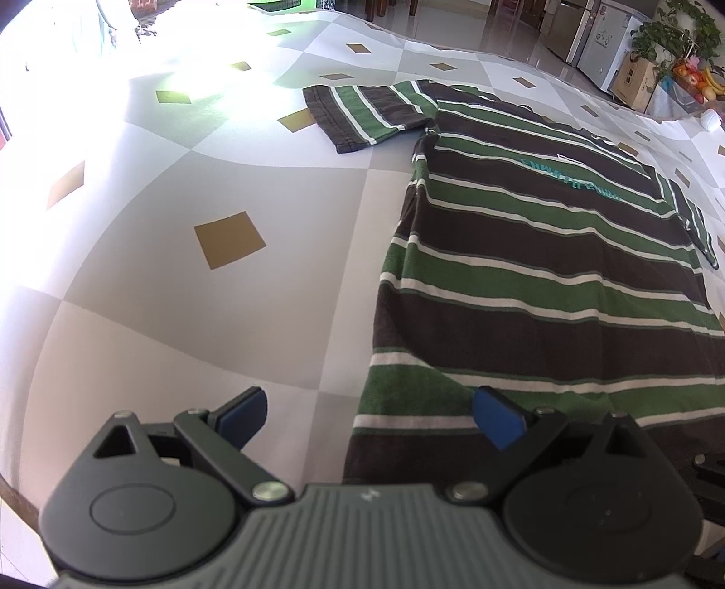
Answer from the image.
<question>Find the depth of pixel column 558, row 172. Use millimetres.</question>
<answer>264 mm</answer>
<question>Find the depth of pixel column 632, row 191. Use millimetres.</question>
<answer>279 mm</answer>
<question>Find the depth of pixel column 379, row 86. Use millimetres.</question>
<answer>330 mm</answer>
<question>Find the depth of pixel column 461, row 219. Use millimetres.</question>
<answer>210 mm</answer>
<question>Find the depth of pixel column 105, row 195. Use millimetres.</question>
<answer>176 mm</answer>
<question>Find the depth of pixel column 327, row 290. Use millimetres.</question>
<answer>183 mm</answer>
